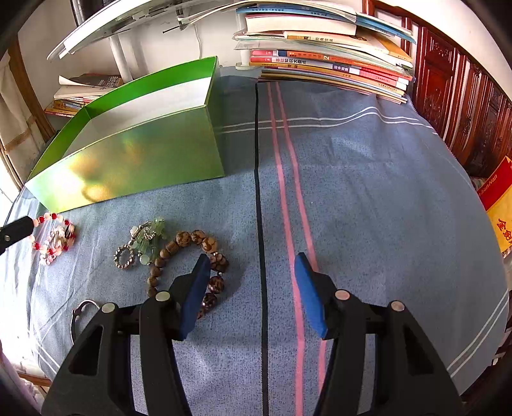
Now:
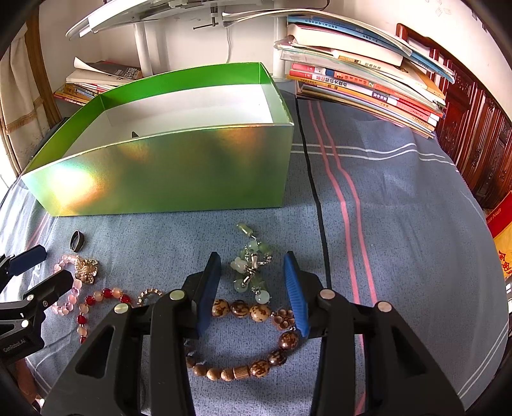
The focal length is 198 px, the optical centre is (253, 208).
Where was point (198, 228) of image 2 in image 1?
[159, 201]
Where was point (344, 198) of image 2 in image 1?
[281, 161]
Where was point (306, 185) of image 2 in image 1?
[251, 156]
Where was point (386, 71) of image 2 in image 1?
[339, 42]
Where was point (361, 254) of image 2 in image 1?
[298, 211]
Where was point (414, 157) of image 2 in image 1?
[372, 119]
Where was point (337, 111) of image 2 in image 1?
[295, 88]
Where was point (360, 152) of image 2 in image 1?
[312, 121]
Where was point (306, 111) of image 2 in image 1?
[264, 92]
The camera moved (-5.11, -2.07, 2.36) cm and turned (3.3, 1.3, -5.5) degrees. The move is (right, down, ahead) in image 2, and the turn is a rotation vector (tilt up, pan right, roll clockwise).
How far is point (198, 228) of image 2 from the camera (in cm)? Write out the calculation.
Match in image 1: (159, 201)
Lens distortion: too large to triangulate
Depth by eye ≈ 14.9 cm
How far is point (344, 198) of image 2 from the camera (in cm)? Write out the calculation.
Match in image 1: (281, 161)
Lens distortion: too large to triangulate
Depth by eye ≈ 15.6 cm
